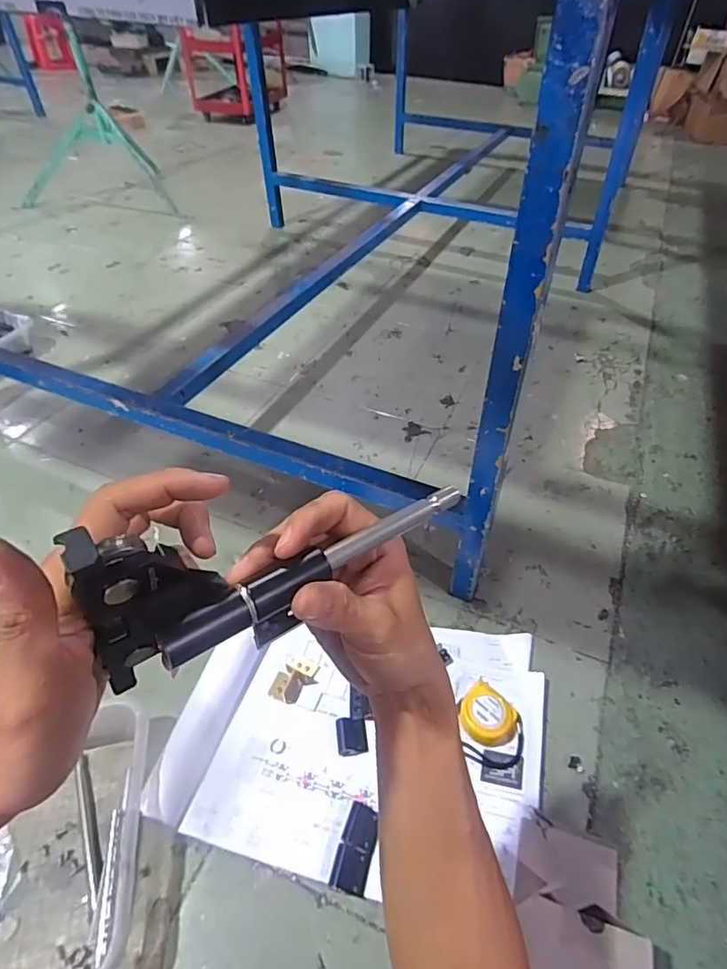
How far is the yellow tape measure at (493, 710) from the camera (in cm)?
71.5
